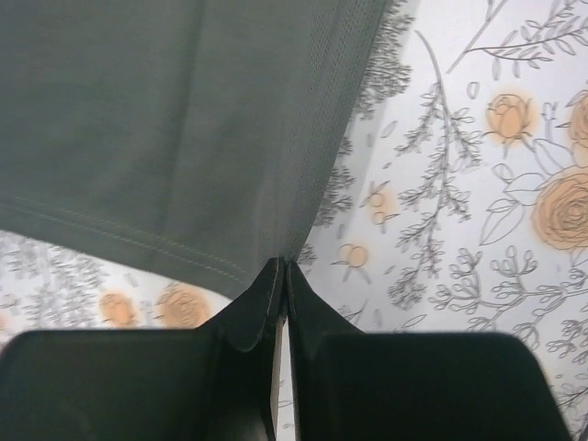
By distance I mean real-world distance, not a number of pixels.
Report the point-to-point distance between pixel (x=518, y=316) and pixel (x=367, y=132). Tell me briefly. Straight-line distance, pixel (x=518, y=316) to pixel (x=367, y=132): 4.9 inches.
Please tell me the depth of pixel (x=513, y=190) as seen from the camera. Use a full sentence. Pixel (x=513, y=190) has a depth from the camera of 6.6 inches.
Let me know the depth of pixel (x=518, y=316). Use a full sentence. Along the camera's viewing axis, pixel (x=518, y=316) is 7.3 inches out.
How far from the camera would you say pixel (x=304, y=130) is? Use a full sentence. From the lens, pixel (x=304, y=130) is about 6.5 inches away.
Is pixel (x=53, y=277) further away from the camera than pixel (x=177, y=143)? Yes
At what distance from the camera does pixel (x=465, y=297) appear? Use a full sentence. Pixel (x=465, y=297) is at a depth of 7.2 inches.
